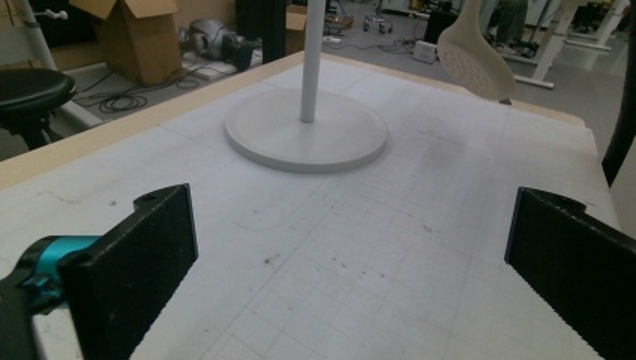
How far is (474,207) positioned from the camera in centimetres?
33.0

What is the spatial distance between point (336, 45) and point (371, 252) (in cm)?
352.7

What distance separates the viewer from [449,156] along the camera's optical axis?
16.11 inches

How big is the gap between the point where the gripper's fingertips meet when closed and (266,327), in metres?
0.139

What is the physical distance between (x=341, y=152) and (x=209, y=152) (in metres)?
0.150

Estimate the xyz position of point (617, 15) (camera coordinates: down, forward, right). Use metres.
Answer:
(-1.913, 3.777, 3.476)

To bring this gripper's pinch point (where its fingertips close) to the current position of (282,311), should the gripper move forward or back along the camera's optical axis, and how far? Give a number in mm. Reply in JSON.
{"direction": "forward", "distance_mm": 107}

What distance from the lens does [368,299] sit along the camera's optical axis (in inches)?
9.23

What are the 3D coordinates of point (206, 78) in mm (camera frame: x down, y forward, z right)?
(-732, 2341, -808)

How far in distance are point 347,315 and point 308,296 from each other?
0.100ft

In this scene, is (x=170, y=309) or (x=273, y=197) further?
(x=273, y=197)

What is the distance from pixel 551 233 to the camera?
0.246ft

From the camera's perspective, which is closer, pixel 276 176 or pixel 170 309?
pixel 170 309

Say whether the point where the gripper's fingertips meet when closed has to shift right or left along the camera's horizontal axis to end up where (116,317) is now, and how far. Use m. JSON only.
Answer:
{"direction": "left", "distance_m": 0.047}

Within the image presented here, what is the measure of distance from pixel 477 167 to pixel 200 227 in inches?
12.70

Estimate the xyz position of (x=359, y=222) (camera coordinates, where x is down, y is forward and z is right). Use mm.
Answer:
(39, 298, 37)

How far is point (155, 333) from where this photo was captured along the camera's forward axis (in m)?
0.201

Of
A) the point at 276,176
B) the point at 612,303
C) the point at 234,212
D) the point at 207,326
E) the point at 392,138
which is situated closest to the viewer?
the point at 612,303

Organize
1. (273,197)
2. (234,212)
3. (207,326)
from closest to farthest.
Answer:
(207,326), (234,212), (273,197)

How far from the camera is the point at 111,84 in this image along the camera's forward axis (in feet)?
6.961

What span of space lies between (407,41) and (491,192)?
380.0 cm

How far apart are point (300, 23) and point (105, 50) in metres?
1.385

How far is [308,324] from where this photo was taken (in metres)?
0.215

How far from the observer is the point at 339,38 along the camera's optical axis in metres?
3.638

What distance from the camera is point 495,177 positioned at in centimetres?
38.0

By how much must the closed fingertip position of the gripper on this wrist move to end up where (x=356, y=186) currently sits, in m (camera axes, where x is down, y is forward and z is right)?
(-0.001, 0.229, 0.030)

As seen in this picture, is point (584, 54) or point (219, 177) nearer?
point (219, 177)
